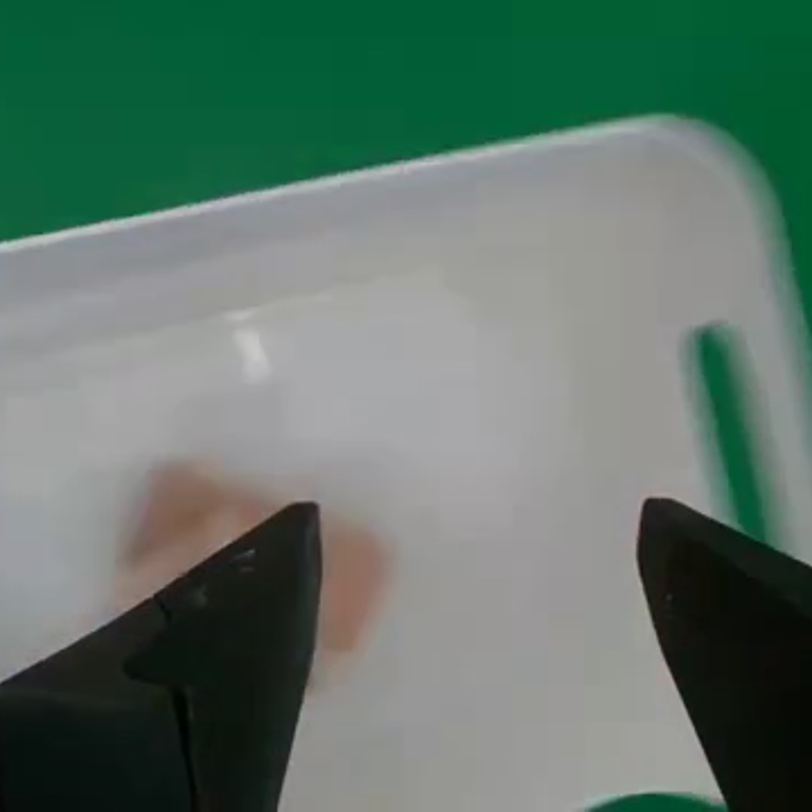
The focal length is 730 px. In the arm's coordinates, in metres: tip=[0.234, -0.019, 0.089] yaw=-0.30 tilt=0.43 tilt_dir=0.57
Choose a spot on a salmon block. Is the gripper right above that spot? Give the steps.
Salmon block: at (183, 526)
Where the gripper would land: (349, 475)
Gap right in the picture ≈ -0.044 m
Gap up in the picture ≈ -0.011 m
Picture right, in the arm's axes = (cos(yaw), sin(yaw)) = (cos(-0.30), sin(-0.30)) = (0.955, -0.296)
Picture up, in the arm's axes = (-sin(yaw), cos(yaw)) = (0.296, 0.955)
Move = gap right * picture right + gap up * picture up = -0.044 * (0.955, -0.296) + (-0.011) * (0.296, 0.955) = (-0.045, 0.003) m
Target = tip + move = (0.234, -0.019) + (-0.045, 0.003) = (0.189, -0.016) m
Distance to move = sqrt((-0.045)^2 + 0.003^2) = 0.045 m
Lined up (within 0.02 m)? 0.045 >= 0.02, so no
